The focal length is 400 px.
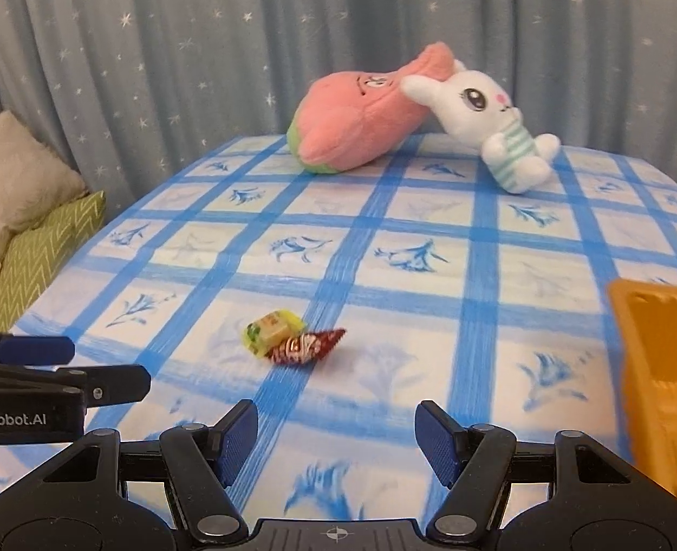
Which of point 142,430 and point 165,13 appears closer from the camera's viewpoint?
point 142,430

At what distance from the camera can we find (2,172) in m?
0.781

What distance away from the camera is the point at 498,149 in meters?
0.393

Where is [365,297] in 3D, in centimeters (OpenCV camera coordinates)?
(2.1, 1.7, 31.3)

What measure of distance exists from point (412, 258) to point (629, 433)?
0.727ft

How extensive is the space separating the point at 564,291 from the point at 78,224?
96.5 centimetres

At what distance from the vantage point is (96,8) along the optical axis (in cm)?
68.4

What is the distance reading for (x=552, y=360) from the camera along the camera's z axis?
240 millimetres

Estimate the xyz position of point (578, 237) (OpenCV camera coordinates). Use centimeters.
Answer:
(23.5, -4.1, 34.8)

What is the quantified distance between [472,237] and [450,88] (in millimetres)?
165

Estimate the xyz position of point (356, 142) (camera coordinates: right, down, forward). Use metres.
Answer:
(0.020, -0.155, 0.457)

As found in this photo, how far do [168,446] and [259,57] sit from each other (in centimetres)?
74.6

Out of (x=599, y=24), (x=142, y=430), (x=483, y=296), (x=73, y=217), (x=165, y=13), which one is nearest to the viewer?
(x=142, y=430)

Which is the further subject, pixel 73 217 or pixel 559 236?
pixel 73 217

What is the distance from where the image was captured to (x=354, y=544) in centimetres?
5.0

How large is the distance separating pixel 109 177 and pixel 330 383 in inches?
40.20

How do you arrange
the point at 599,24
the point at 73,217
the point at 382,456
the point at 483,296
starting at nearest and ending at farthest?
the point at 382,456 < the point at 483,296 < the point at 599,24 < the point at 73,217

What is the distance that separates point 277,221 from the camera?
1.407ft

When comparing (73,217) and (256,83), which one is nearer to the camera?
(256,83)

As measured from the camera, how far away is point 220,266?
1.228ft

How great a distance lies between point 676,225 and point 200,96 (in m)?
0.853

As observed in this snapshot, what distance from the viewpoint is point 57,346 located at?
20.4cm

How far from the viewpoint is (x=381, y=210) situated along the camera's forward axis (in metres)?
0.425
